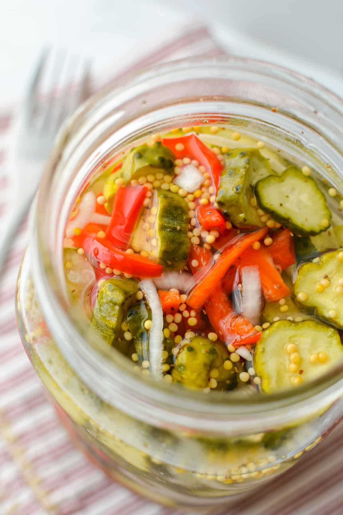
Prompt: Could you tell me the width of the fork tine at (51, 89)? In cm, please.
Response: 0.3cm

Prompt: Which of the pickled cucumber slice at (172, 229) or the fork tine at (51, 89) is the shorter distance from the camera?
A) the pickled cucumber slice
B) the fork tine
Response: A

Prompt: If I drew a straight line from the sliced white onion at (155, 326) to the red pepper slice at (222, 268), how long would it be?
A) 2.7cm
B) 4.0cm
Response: A

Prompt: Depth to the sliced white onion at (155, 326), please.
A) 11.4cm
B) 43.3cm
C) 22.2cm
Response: C

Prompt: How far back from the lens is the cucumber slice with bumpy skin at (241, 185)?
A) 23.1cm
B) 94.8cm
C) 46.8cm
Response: A

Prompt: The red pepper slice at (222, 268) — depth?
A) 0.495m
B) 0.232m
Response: B

